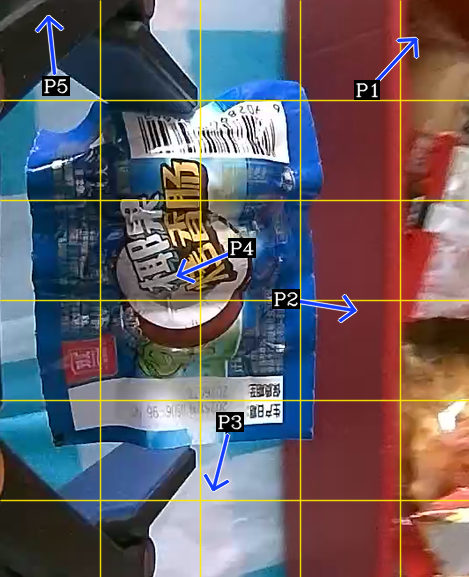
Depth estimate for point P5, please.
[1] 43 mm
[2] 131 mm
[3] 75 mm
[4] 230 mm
[3]
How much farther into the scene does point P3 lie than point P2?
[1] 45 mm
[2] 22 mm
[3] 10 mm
[1]
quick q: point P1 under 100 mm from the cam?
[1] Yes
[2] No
[2]
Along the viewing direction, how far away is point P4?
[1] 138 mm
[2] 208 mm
[1]
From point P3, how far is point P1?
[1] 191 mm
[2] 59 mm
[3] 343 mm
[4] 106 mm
[1]
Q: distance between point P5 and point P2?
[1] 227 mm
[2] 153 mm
[2]
